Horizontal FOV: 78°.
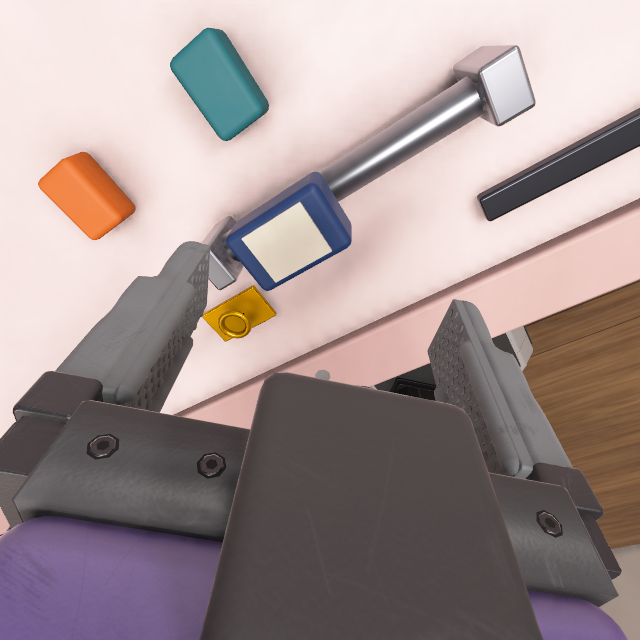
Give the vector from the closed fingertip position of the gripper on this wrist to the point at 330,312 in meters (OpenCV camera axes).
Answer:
(0.008, 0.000, 0.247)

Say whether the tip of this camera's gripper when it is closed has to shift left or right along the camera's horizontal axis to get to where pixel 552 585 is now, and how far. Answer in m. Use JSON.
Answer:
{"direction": "right", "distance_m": 0.034}

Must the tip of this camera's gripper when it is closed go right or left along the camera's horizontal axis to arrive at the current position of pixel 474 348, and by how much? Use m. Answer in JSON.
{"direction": "right", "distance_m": 0.048}

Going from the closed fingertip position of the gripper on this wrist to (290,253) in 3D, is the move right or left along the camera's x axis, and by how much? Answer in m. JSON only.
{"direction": "left", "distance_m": 0.021}

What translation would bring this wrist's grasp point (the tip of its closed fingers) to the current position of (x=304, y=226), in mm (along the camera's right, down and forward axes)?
(-12, -48, 77)

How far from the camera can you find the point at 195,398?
19.35 inches

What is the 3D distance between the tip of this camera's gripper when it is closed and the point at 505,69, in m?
0.18

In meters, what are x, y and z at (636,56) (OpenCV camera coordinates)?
(0.217, -0.181, 0.269)

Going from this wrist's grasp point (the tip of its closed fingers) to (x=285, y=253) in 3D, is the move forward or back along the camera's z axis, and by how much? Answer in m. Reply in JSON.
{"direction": "forward", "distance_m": 0.087}

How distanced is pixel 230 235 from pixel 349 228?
2.97 inches

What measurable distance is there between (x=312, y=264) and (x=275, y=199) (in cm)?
4.7

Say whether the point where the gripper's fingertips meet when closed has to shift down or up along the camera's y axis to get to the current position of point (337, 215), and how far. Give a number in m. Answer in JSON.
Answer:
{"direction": "up", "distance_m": 0.056}

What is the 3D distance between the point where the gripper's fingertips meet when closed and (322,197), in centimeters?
9.4

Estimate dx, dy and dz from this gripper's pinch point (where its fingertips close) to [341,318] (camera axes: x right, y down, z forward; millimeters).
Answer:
(20, 6, 251)

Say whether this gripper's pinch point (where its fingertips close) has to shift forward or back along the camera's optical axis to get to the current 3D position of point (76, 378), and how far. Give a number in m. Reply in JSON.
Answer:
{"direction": "back", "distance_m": 0.075}

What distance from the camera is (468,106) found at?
0.810 feet

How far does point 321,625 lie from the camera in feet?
0.11

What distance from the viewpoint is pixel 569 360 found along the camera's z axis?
1392mm

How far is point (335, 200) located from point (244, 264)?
0.234ft

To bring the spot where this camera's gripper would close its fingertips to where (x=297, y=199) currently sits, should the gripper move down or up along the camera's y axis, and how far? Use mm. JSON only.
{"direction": "up", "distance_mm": 62}
